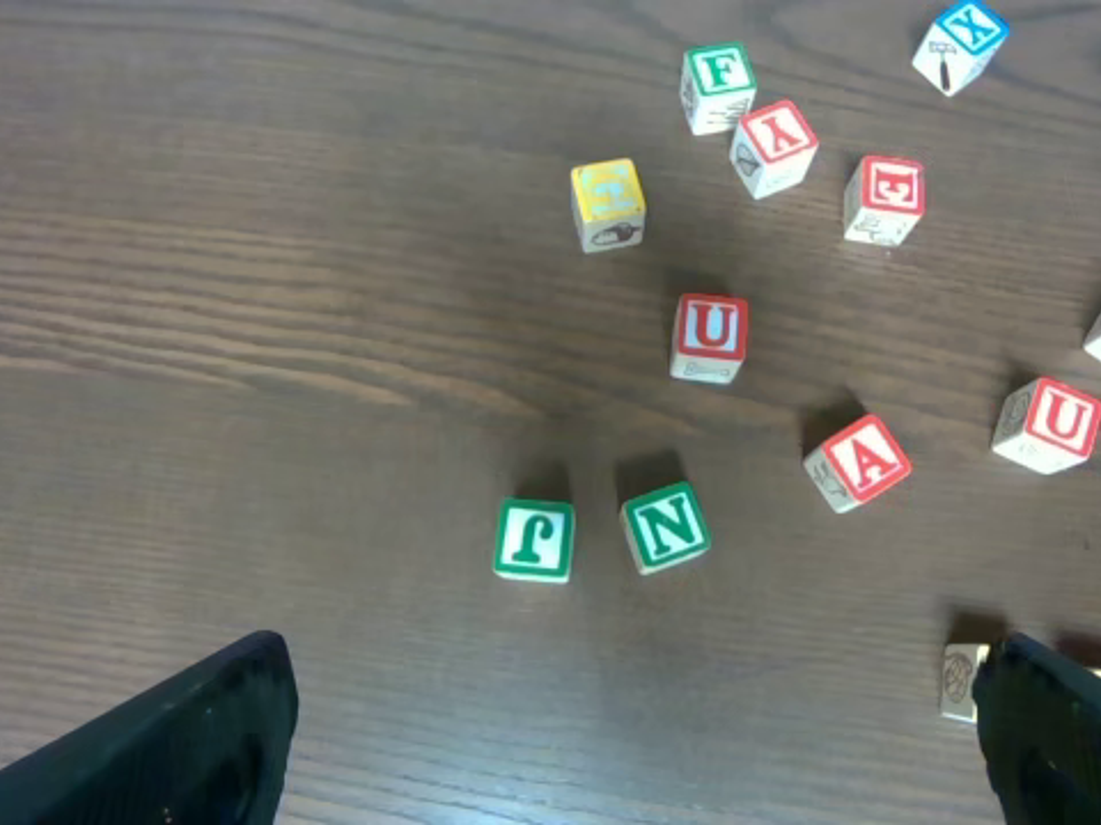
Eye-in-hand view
<question>Say how far the green-lettered cube @ (535, 528) is from the red-faced cube @ (856, 466). Use meters. Return JSON.</question>
<answer>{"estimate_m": 0.137}</answer>
<question>What gripper opening do I need for the red-faced cube @ (856, 466)? Use meters. Return JSON.</question>
<answer>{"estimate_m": 0.039}</answer>
<question>Determine the physical width of the green-lettered cube @ (535, 528). Use meters. Return JSON.</question>
<answer>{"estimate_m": 0.030}</answer>
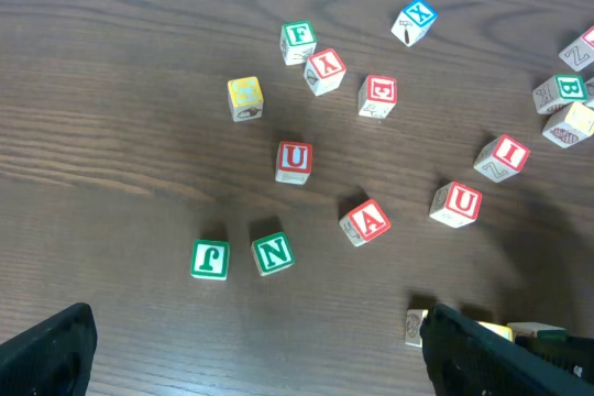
<question>Say how far the green-lettered cube @ (210, 254) is from the red-faced cube @ (364, 223). Use meters. Return JSON.</question>
<answer>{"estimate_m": 0.137}</answer>
<question>What gripper opening do I need for the yellow-faced cube @ (244, 87)? Use meters. Return JSON.</question>
<answer>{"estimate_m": 0.032}</answer>
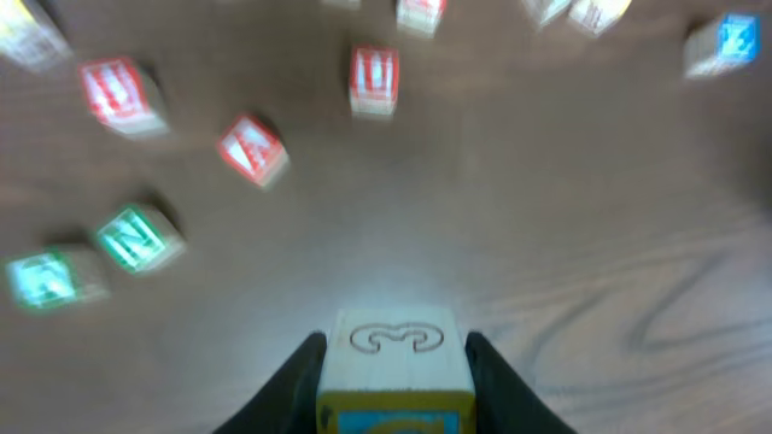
<question>Say how far the red-faced cube @ (374, 84) is from the green-lettered cube @ (140, 240). Use meters. Return JSON.</question>
<answer>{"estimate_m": 0.176}</answer>
